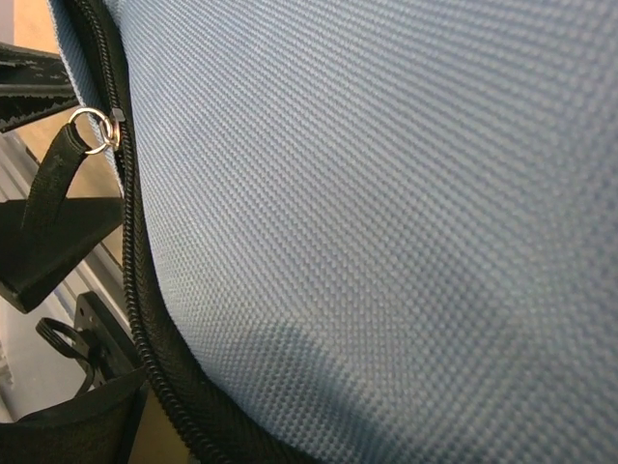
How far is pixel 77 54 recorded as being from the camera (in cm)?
10.8

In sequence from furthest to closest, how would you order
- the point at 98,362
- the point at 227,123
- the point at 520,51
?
1. the point at 98,362
2. the point at 227,123
3. the point at 520,51

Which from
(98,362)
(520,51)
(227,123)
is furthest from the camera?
(98,362)

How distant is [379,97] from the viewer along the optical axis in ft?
0.221

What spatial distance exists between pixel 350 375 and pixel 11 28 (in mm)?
415

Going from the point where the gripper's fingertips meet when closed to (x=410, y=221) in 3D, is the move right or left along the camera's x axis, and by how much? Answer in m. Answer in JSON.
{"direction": "right", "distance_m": 0.022}

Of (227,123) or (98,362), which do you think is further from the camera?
(98,362)

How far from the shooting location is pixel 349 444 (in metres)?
0.069

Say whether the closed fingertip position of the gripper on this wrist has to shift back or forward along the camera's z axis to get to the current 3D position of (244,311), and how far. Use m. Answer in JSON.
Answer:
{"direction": "back", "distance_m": 0.070}

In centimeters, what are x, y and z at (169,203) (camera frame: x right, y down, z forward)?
(-2.9, -0.6, 8.7)

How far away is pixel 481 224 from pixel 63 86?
173mm

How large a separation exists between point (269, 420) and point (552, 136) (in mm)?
64

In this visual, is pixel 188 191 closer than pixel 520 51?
No

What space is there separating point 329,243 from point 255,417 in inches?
1.42

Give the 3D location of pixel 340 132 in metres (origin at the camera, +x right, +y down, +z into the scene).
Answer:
(0.005, -0.016, 0.070)

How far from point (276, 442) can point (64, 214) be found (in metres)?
0.217

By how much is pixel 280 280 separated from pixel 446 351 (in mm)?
29

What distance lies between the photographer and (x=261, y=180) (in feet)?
0.249

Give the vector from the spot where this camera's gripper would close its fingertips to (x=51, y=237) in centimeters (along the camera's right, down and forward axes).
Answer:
(-13.6, -3.5, 8.1)

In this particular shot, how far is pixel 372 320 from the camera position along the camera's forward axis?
66 millimetres

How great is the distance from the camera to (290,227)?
7.3 cm

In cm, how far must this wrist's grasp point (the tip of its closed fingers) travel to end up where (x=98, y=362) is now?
23.3

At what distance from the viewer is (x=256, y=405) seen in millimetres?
76

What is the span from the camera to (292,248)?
0.237ft

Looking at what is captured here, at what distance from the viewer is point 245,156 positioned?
0.255 feet

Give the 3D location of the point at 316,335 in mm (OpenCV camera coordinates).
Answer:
(1, 17, 69)
